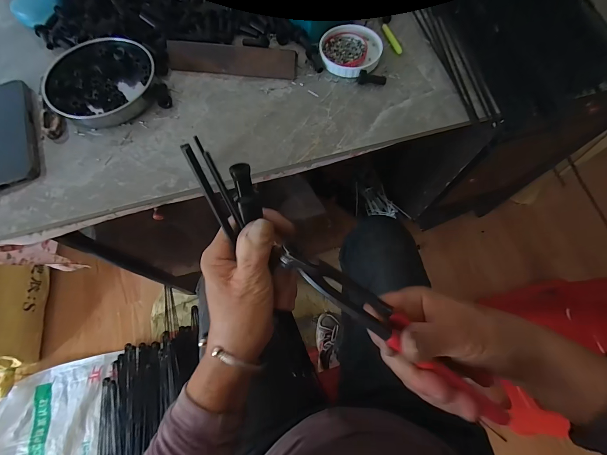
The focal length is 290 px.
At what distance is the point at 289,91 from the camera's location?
410 millimetres

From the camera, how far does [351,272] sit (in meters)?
0.547

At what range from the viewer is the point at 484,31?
1.420 ft

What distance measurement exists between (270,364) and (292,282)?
24.0 centimetres

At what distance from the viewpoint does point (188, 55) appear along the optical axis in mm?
416

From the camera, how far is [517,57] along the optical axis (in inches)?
15.93

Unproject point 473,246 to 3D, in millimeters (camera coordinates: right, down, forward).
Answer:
(733, 82, 1237)

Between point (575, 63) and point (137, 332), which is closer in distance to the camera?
point (575, 63)

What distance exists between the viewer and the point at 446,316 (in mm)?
210

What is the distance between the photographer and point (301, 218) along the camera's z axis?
115.3 centimetres

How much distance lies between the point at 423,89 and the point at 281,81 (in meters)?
0.205

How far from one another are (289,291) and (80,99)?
0.408 meters

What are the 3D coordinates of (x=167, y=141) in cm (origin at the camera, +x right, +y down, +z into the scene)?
(-17.9, -11.3, 37.9)

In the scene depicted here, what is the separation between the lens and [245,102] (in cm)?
40.3

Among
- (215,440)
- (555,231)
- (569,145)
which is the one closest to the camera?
(215,440)

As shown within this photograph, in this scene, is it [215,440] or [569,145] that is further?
[569,145]

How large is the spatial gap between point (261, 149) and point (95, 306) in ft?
3.596

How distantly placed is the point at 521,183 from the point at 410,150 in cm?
39.5

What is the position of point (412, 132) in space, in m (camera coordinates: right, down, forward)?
(0.146, -0.127, 0.382)

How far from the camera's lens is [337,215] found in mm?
1227

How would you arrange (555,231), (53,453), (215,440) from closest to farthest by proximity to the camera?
(215,440)
(53,453)
(555,231)

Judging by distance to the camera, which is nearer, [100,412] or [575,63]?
[575,63]

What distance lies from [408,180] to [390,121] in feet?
2.187
